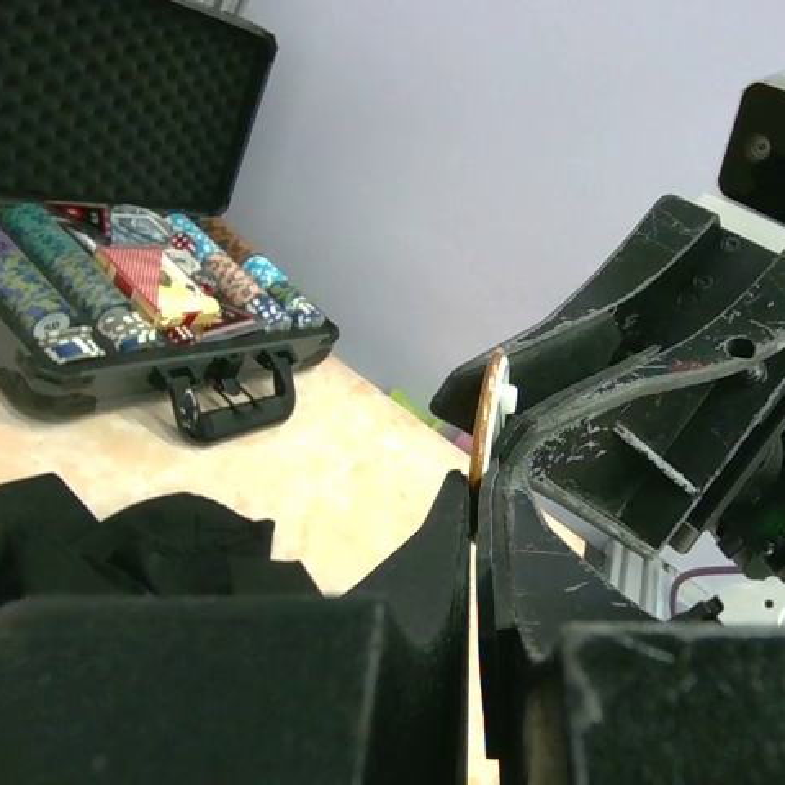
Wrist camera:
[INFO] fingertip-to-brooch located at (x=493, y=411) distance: 0.018 m
